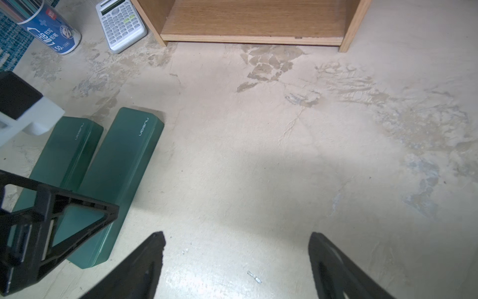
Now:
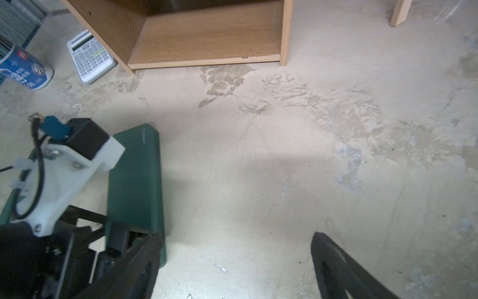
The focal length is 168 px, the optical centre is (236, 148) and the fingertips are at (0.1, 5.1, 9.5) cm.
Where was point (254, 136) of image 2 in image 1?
[301, 133]
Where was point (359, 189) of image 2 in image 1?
[433, 214]
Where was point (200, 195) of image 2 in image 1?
[235, 192]
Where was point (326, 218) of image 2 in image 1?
[387, 242]
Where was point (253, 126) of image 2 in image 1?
[301, 121]
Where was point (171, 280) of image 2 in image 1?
[198, 280]
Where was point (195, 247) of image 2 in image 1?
[226, 249]
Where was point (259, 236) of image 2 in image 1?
[301, 249]
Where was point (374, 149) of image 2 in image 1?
[457, 168]
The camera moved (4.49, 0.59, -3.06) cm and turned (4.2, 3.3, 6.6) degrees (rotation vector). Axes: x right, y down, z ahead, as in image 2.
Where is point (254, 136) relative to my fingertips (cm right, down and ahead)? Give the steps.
In image 1: (301, 133)
Lens distortion: small
Corrected for the turn = (301, 133) rotated by (-4.2, -3.3, -6.6) degrees = (288, 139)
Disparity in x = 288 - 254 = 34 px
Pixels from centre = 288 - 236 = 52 px
Depth = (focal length * move right - pixels from centre * move ahead) / disparity = (168 * 4.49 - 52 * (-3.06)) / 34 = (754.32 - (-159.12)) / 34 = 913.44 / 34 = 26.9 cm
Right of the camera = (x - centre x) * depth / focal length = (254 - 236) * 26.9 / 168 = 2.9 cm
Down from the camera = (y - centre y) * depth / focal length = (136 - 148) * 26.9 / 168 = -1.9 cm
From the fingertips = (right, down, depth) - fingertips = (2.9, -1.9, 26.9) - (0.1, 5.1, 9.5) = (2.8, -7.0, 17.4) cm
Is that point where the fingertips would close? no
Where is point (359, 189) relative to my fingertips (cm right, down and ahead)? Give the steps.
In image 1: (433, 214)
Lens distortion: small
Corrected for the turn = (433, 214) rotated by (-4.2, -3.3, -6.6) degrees = (423, 202)
Disparity in x = 423 - 359 = 64 px
Pixels from centre = 423 - 236 = 187 px
Depth = (focal length * move right - pixels from centre * move ahead) / disparity = (168 * 4.49 - 187 * (-3.06)) / 64 = (754.32 - (-572.22)) / 64 = 1326.54 / 64 = 20.7 cm
Right of the camera: about 15.2 cm
Down from the camera: about 4.7 cm
From the fingertips = (right, down, depth) - fingertips = (15.2, 4.7, 20.7) - (0.1, 5.1, 9.5) = (15.1, -0.4, 11.2) cm
Is that point where the fingertips would close? no
